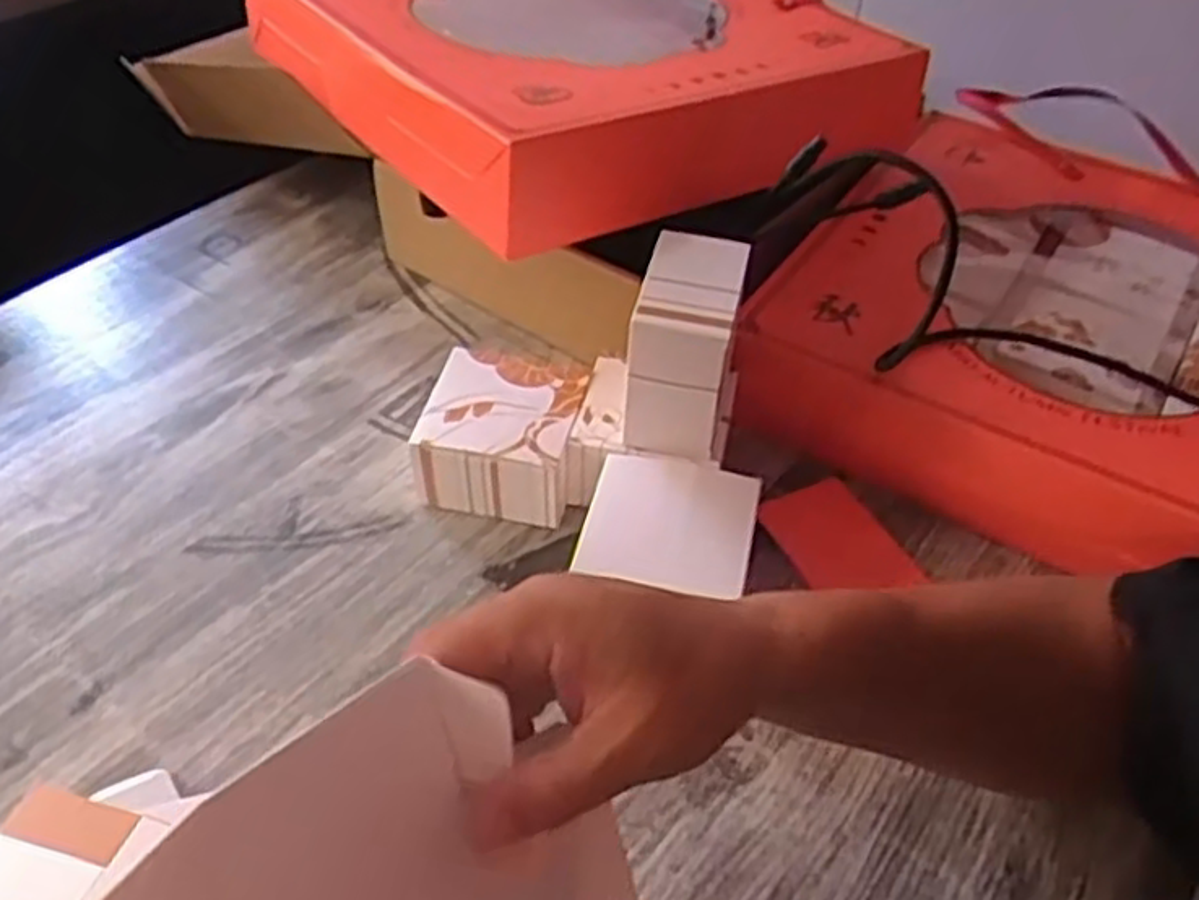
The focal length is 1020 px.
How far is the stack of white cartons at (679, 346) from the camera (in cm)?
55.7
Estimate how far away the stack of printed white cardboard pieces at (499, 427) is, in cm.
59.9
